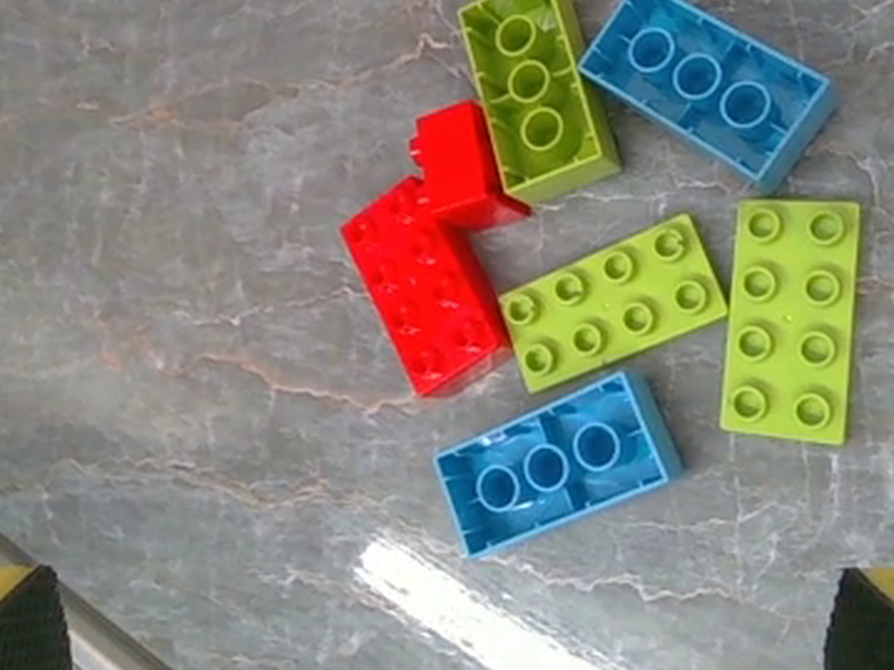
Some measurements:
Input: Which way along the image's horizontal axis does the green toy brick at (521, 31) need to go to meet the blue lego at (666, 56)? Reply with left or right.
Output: right
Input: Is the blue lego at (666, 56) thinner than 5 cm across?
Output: yes
